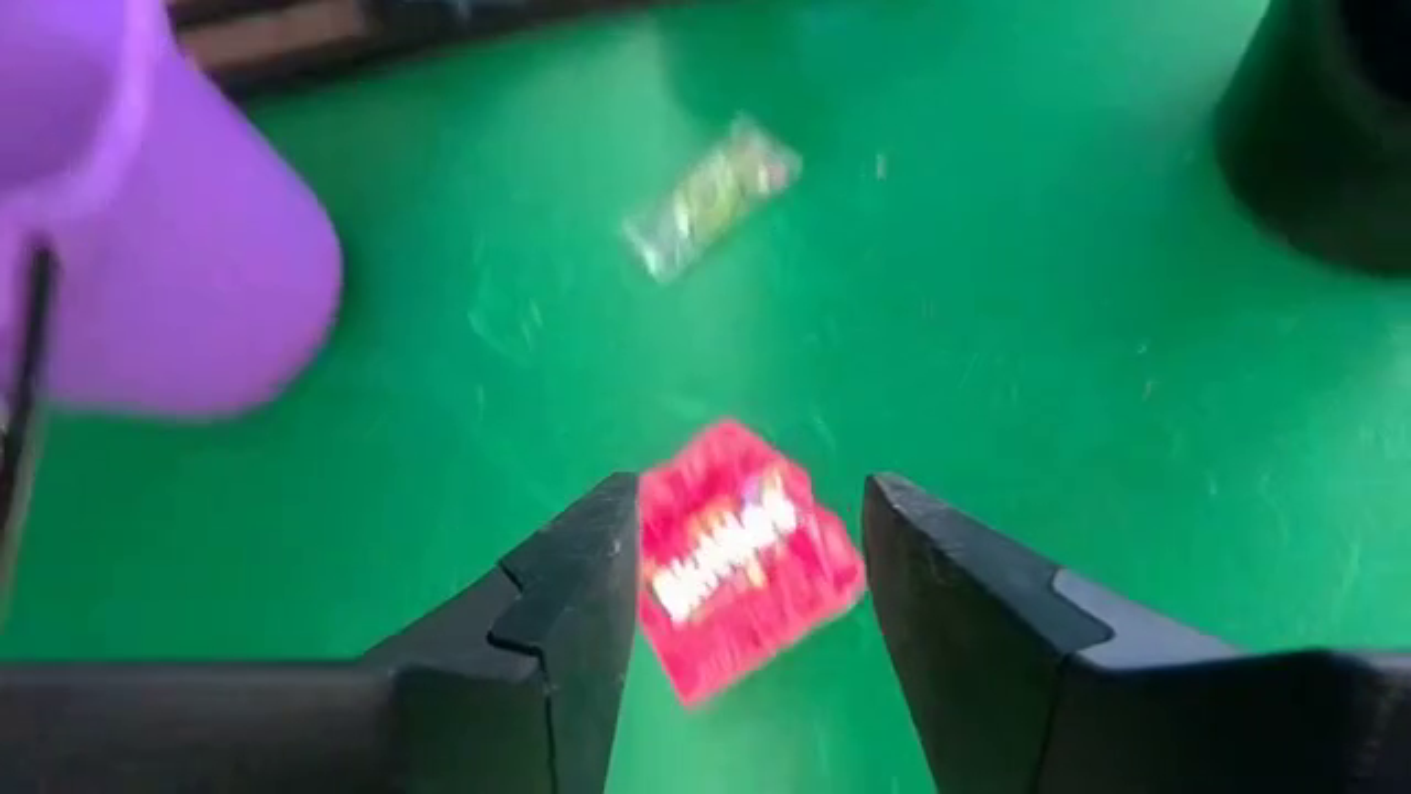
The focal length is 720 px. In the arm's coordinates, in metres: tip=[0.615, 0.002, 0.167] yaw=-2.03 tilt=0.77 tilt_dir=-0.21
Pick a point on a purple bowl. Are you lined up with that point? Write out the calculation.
Purple bowl: at (153, 221)
Spot straight below the gripper: (834, 607)
Gap right in the image ≈ -0.190 m
Gap up in the image ≈ 0.107 m
Image right, in the arm's axes = (cos(yaw), sin(yaw)) = (cos(-2.03), sin(-2.03)) = (-0.443, -0.896)
Image up, in the arm's axes = (-sin(yaw), cos(yaw)) = (0.896, -0.443)
Move = gap right × image right + gap up × image up = -0.190 × (-0.443, -0.896) + 0.107 × (0.896, -0.443) = (0.180, 0.123) m
Target = tip + move = (0.615, 0.002) + (0.180, 0.123) = (0.795, 0.125) m
Distance to move = √(0.180² + 0.123²) = 0.218 m
Lined up (within 0.02 m)? 0.218 ≥ 0.02, so no
